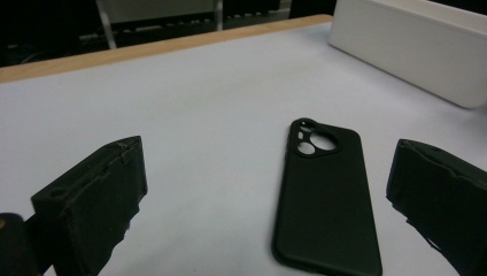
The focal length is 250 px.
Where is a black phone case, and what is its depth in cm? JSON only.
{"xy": [325, 244], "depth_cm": 17.7}
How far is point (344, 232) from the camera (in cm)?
18.4
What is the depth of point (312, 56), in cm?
43.9
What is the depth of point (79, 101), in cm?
29.3
